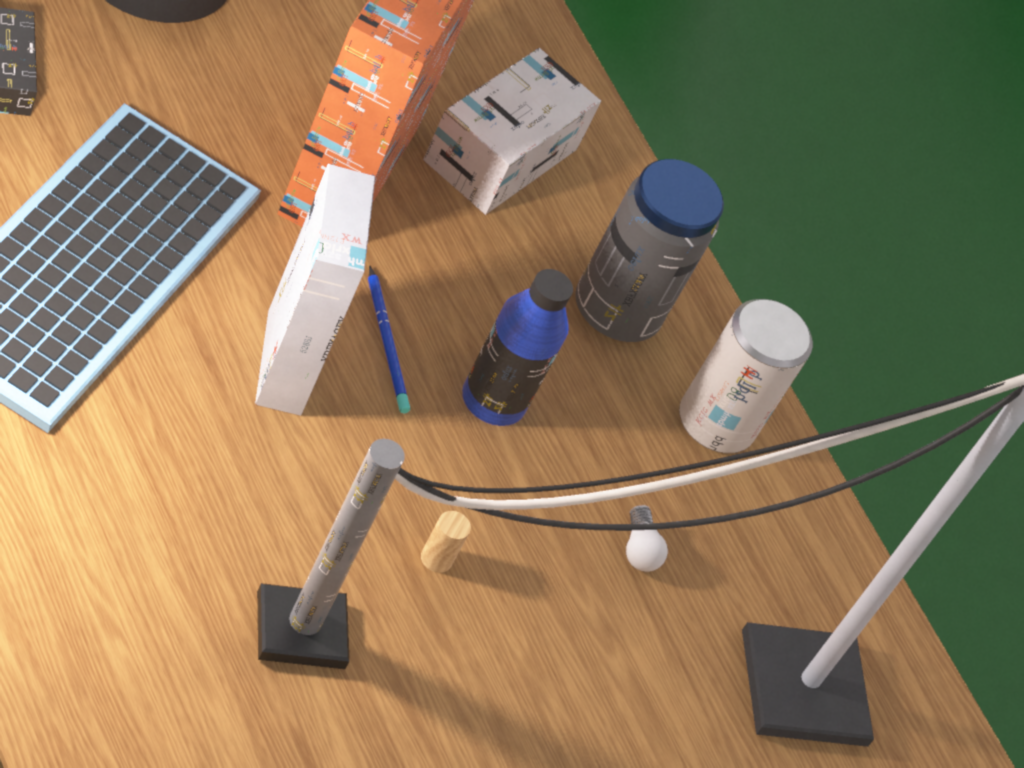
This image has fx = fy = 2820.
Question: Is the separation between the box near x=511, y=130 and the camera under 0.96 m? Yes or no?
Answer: No.

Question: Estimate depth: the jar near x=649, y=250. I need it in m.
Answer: About 2.18 m.

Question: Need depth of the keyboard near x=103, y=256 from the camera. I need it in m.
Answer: About 2.13 m.

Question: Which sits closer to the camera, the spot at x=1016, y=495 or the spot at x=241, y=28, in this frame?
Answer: The spot at x=241, y=28.

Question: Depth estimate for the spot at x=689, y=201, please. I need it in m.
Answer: About 2.17 m.

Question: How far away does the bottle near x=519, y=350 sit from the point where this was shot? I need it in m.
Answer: About 2.10 m.

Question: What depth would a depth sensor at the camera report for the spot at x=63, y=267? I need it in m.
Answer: About 2.11 m.

